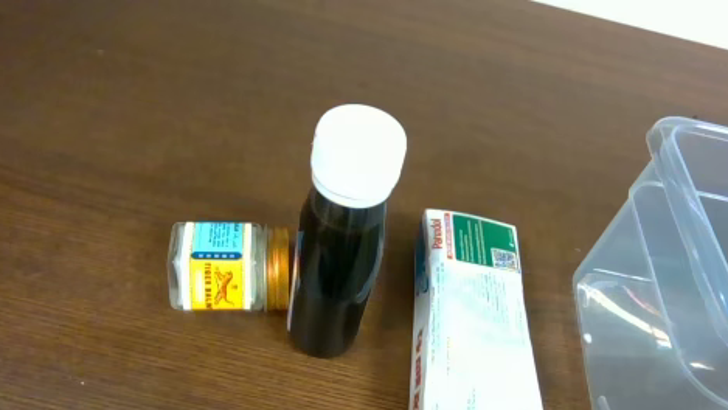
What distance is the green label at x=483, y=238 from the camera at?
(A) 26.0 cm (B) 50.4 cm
(A)
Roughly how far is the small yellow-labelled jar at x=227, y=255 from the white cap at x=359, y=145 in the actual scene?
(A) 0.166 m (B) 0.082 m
(B)
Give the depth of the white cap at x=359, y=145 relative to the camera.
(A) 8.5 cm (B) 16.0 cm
(B)
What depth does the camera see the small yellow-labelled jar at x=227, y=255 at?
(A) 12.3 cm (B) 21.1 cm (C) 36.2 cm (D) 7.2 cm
(B)
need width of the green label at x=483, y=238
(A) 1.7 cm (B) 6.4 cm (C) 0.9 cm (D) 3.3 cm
(D)
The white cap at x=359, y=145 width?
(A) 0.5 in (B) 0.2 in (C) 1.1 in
(C)
